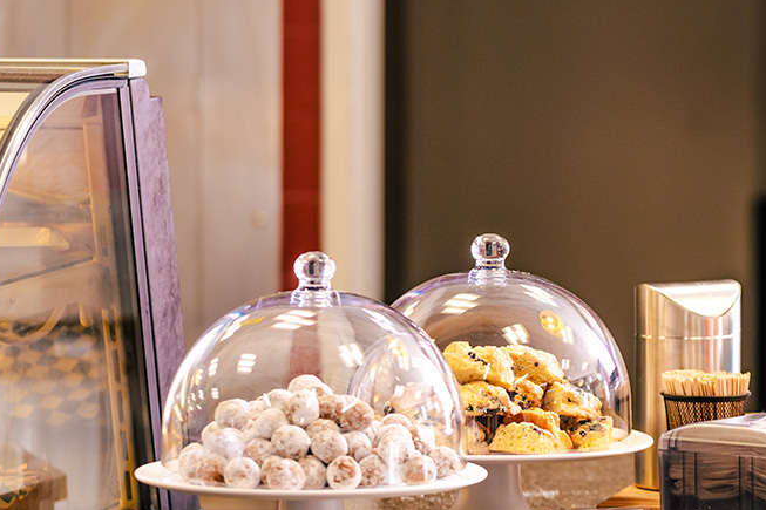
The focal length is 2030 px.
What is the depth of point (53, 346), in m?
1.884
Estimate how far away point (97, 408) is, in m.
1.965
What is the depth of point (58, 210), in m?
1.872
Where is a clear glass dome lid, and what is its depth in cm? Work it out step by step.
Position in the image: (318, 364)
Edges: (175, 374), (449, 368)
Span in pixels = √((449 - 175)² + (374 - 368)²) = 274 px
Actual span ≈ 24.0 cm
Depth = focal length · actual span / span in pixels = 2030 · 24.0 / 274 = 177.8 cm
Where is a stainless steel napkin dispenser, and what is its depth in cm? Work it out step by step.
Position in the image: (679, 346)
Edges: (636, 480), (706, 281)
Span in pixels = √((706 - 636)² + (480 - 281)²) = 211 px
Actual span ≈ 20.8 cm
Depth = focal length · actual span / span in pixels = 2030 · 20.8 / 211 = 200.1 cm
